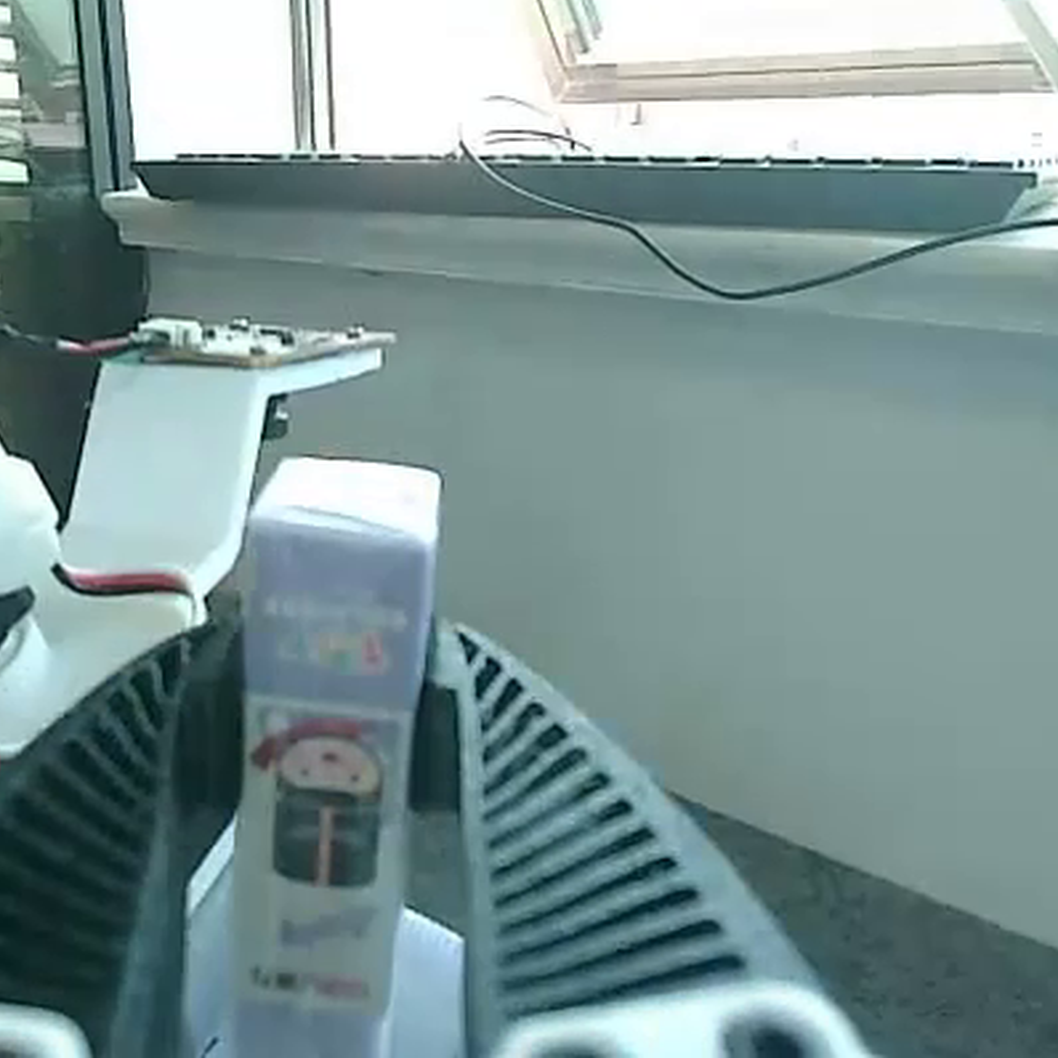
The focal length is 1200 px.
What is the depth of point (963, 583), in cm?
44.5
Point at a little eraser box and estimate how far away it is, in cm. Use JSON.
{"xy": [338, 578], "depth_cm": 11.0}
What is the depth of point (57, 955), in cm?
8.1
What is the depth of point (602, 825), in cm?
9.4
